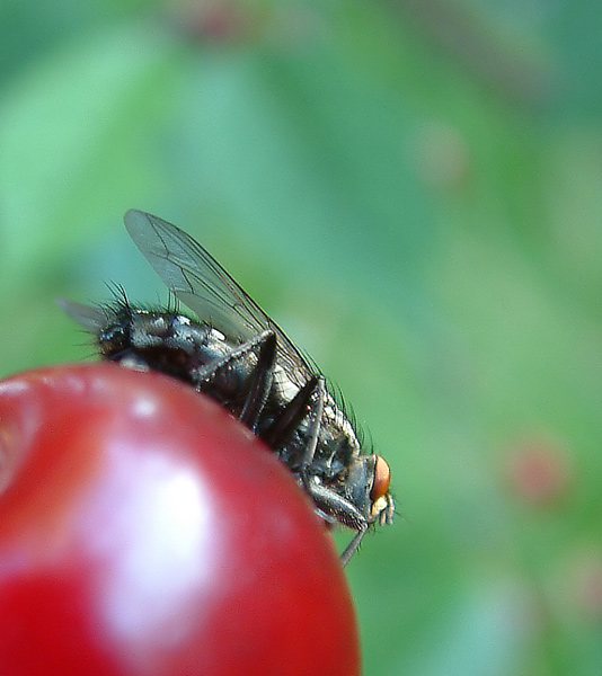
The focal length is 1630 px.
what length is the fly 14 millimetres
